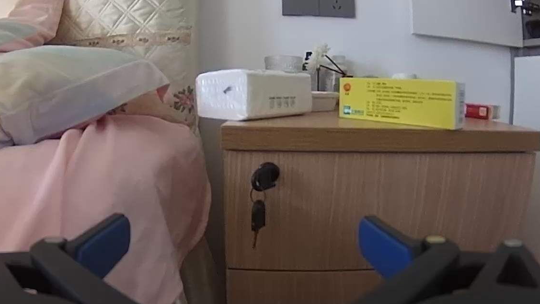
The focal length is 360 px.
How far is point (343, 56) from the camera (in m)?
0.723
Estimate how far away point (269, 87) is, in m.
0.410
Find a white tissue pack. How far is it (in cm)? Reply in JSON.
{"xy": [228, 94], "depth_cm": 40.4}
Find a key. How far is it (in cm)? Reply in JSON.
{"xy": [257, 210], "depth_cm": 34.9}
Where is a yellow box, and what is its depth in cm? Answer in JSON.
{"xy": [412, 102], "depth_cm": 36.3}
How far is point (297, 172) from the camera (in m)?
0.364
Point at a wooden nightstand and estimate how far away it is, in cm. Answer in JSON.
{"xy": [462, 184], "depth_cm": 35.0}
